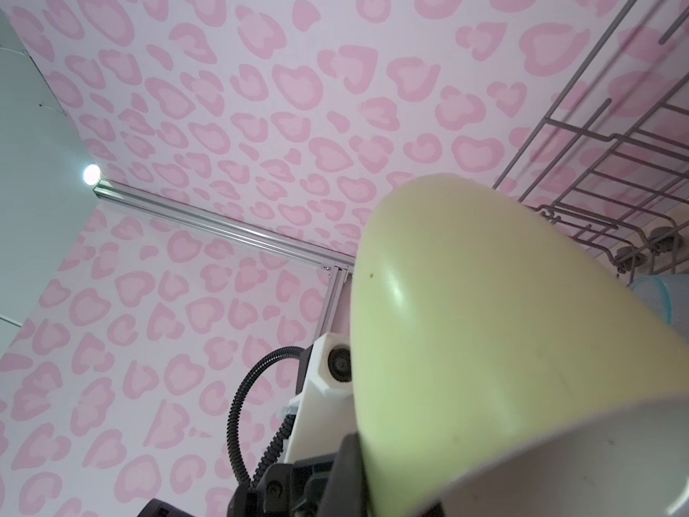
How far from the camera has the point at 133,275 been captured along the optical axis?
81.6cm

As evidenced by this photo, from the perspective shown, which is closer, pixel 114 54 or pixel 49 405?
pixel 114 54

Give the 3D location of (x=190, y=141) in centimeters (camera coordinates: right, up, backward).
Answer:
(-27.1, 19.6, -67.8)

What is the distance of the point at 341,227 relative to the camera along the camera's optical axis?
765 mm

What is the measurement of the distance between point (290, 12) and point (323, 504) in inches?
18.63

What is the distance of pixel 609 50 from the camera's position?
34.0 centimetres

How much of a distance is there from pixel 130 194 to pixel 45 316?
274mm

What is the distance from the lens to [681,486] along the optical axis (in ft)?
0.306

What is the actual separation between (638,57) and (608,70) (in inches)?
1.04

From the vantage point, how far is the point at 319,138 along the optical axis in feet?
1.889

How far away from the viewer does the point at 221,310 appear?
0.805 metres

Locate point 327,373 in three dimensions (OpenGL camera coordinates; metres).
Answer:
(-0.009, -0.063, -0.220)

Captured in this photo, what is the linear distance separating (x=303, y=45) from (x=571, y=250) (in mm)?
453

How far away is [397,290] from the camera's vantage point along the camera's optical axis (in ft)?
0.300

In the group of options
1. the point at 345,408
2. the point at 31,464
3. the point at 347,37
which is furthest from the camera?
the point at 31,464

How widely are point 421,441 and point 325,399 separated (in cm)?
16.2

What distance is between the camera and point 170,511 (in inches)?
8.69

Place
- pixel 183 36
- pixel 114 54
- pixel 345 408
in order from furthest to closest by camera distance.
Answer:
pixel 114 54, pixel 183 36, pixel 345 408

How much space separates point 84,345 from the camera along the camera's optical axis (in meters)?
0.757

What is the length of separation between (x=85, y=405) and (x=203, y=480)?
0.253 meters

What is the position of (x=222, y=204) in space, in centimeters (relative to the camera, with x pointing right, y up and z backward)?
(-26.1, 11.1, -82.3)

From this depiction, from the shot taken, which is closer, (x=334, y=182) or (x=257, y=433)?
(x=334, y=182)
